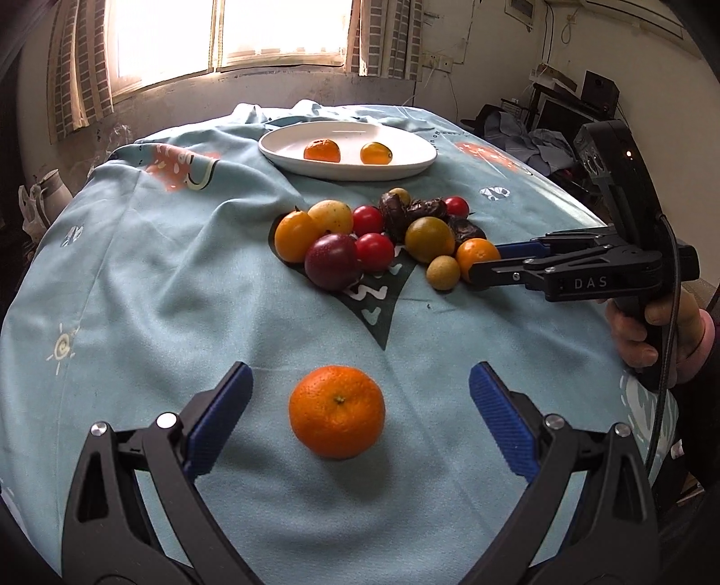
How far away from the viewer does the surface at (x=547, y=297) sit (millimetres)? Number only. 132
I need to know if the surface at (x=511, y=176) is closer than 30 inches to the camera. Yes.
